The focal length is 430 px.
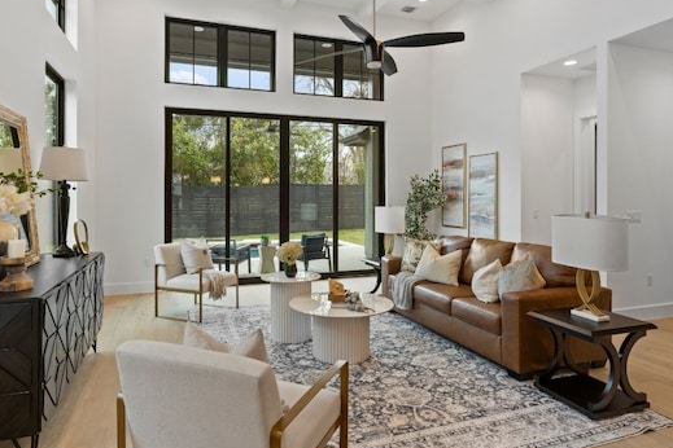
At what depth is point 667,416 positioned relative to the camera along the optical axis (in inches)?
110

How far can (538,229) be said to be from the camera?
6094 mm

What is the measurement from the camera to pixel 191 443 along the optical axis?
1529 mm

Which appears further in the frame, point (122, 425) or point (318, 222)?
point (318, 222)

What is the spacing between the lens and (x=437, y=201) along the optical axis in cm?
726

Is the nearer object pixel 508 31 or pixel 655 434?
pixel 655 434

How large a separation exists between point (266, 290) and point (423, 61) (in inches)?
193

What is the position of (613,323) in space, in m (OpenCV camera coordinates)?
(1.79, 0.64, 2.86)

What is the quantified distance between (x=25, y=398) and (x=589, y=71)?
6799 mm

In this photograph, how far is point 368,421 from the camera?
2.65 m

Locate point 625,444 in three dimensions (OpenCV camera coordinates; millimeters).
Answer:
(1593, 1216, 2481)

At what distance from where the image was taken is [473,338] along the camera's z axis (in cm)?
365

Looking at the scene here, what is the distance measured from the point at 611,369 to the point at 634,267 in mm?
2670

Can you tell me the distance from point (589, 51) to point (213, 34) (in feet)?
16.9

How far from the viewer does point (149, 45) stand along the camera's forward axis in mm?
5966

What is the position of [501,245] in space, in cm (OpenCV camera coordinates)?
(160, 20, 425)

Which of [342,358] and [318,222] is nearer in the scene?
[342,358]

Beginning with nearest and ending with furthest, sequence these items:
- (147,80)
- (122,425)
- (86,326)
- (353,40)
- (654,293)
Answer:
(122,425), (86,326), (654,293), (147,80), (353,40)

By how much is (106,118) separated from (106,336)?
3.16m

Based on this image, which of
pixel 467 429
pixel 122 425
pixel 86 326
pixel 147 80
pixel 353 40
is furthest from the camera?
pixel 353 40

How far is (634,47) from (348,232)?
4.63 meters

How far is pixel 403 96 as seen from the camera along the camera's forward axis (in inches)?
298

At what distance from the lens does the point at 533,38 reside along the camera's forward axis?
5.61m
